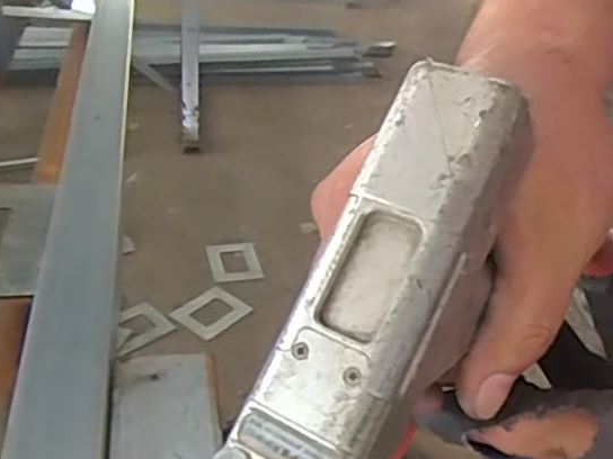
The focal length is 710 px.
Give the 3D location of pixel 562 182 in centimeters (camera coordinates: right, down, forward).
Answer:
(8.0, -1.5, 22.5)

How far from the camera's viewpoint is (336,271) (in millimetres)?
186

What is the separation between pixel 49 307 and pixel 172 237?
4.518ft

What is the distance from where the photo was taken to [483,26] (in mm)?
284

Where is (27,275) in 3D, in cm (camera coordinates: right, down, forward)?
(-15.9, 2.6, 40.3)

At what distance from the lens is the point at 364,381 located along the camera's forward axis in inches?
6.81

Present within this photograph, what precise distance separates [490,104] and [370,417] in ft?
0.280

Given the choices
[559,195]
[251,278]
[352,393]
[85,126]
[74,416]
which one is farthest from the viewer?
[251,278]

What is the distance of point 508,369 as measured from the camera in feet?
0.755

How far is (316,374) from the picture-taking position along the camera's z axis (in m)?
0.177

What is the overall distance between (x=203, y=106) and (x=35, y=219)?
1711 millimetres

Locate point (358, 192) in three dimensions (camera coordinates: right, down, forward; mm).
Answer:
(14, -10, 191)

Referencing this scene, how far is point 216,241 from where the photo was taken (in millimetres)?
1704

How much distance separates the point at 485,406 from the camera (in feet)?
0.769

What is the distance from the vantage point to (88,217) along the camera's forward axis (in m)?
0.440

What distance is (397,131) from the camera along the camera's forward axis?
193mm

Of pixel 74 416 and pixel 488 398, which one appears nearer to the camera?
pixel 488 398

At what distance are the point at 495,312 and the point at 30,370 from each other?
8.09 inches

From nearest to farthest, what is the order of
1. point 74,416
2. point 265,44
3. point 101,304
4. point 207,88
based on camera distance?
point 74,416, point 101,304, point 207,88, point 265,44

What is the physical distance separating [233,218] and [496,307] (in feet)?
5.251

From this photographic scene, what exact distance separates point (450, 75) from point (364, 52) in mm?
2396

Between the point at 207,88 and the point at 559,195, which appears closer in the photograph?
the point at 559,195

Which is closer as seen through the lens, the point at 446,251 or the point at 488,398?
the point at 446,251
